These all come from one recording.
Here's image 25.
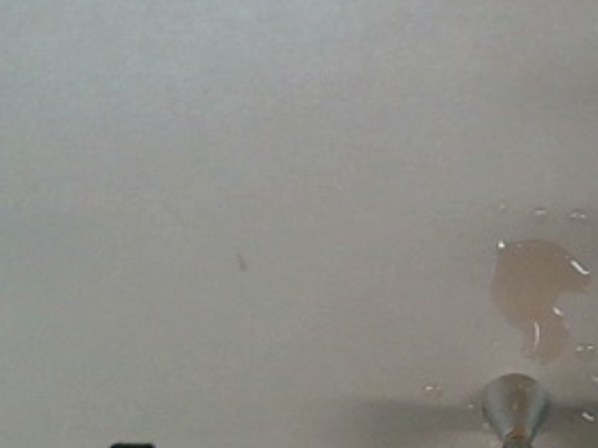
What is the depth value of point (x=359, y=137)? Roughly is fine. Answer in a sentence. I'd estimate 52 centimeters.
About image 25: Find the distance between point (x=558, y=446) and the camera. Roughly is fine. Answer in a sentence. That's 54 centimeters.
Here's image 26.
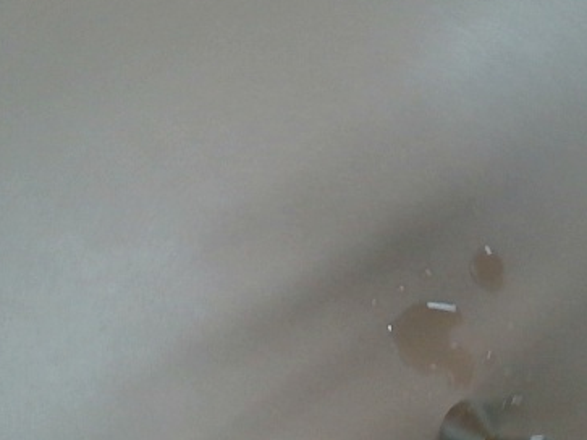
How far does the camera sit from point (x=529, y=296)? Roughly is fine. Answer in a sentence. It's 48 centimeters away.
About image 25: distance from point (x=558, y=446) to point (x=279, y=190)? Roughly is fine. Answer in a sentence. The distance is about 23 centimeters.
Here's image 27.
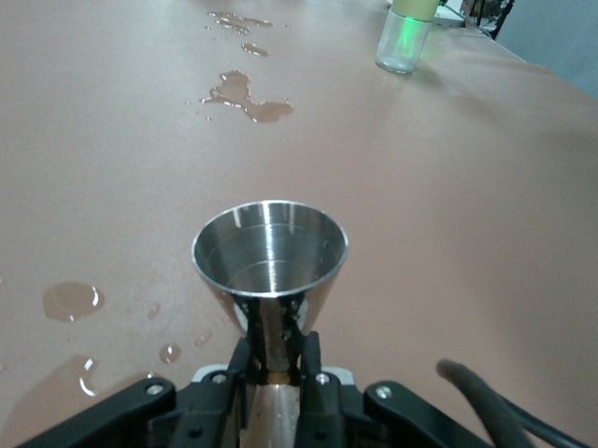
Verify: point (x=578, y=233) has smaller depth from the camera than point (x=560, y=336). nope
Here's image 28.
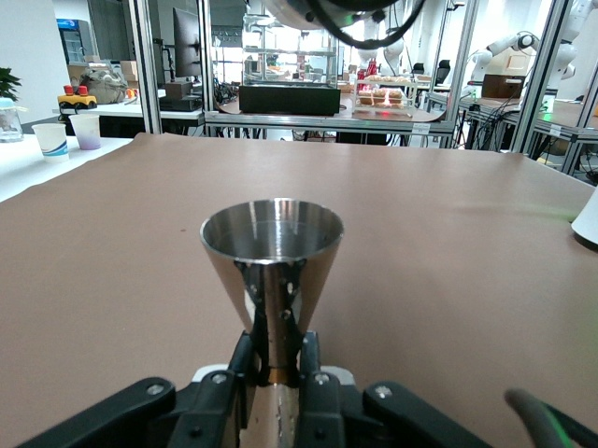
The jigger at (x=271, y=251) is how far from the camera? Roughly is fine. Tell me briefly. Close to 14 centimeters.
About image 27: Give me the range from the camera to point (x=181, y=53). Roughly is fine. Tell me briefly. 51 centimeters from the camera.
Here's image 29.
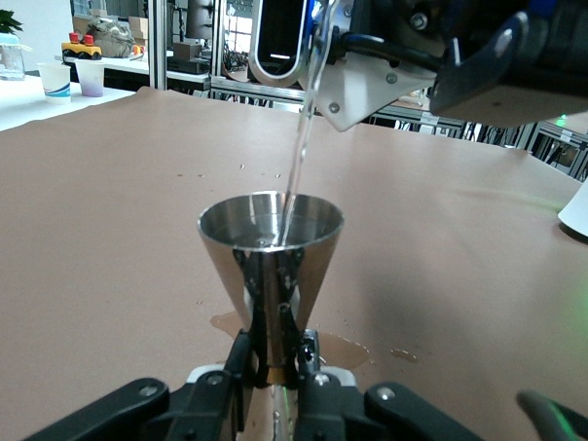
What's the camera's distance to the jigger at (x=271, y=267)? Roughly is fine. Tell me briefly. Close to 11 centimeters.
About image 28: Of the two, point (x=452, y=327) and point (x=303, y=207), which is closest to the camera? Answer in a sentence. Point (x=303, y=207) is closer to the camera.
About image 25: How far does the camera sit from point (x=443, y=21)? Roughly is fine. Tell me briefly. About 50 centimeters.
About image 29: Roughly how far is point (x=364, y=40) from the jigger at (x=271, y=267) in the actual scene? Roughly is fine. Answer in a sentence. My estimate is 14 centimeters.
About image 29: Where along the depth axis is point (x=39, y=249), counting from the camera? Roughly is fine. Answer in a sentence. It's 35 centimeters away.
